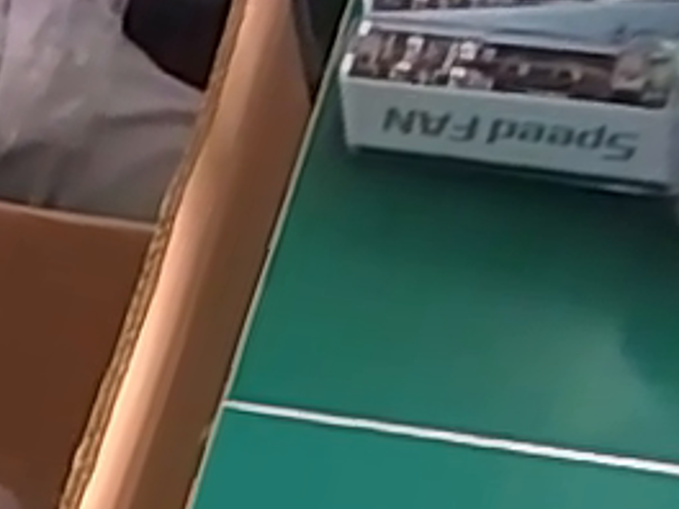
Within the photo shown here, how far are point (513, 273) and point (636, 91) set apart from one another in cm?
7.4

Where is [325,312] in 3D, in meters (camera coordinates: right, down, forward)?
(-0.005, 0.019, 0.520)

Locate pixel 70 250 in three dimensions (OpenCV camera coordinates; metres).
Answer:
(-0.125, -0.002, 0.730)

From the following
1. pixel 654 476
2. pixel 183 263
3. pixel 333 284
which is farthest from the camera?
pixel 333 284

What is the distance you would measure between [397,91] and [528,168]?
0.149 ft

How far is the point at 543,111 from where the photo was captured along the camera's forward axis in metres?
0.455

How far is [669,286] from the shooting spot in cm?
47.5

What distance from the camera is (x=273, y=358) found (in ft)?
1.744

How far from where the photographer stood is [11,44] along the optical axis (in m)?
0.774

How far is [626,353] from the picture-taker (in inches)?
19.15

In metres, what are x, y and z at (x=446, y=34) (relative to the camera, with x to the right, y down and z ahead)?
(0.031, -0.065, 0.476)

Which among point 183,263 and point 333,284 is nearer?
point 183,263

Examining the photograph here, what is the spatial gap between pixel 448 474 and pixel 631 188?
108 mm

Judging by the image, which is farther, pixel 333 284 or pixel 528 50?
pixel 333 284

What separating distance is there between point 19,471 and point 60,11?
0.852 feet

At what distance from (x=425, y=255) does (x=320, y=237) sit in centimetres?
3.4

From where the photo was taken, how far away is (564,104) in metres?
0.452

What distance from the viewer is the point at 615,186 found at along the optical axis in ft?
1.532

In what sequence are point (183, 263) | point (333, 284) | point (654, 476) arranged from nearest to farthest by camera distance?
point (654, 476) → point (183, 263) → point (333, 284)

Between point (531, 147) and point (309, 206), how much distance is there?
0.075m

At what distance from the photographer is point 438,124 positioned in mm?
472

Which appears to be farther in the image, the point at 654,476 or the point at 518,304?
the point at 518,304

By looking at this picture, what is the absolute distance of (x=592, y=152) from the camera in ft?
1.513
